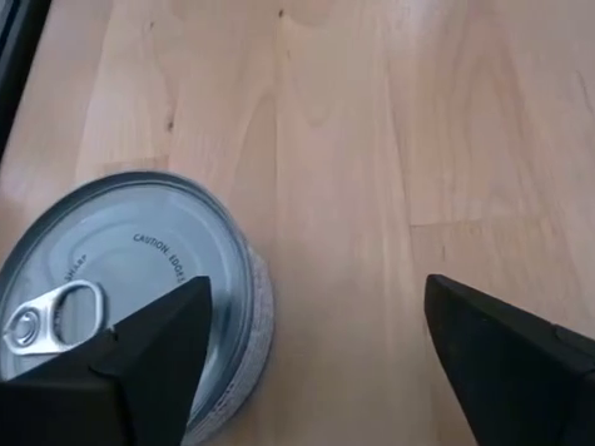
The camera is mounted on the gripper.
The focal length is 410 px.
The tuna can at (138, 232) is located 6 centimetres from the end effector's fingertips.
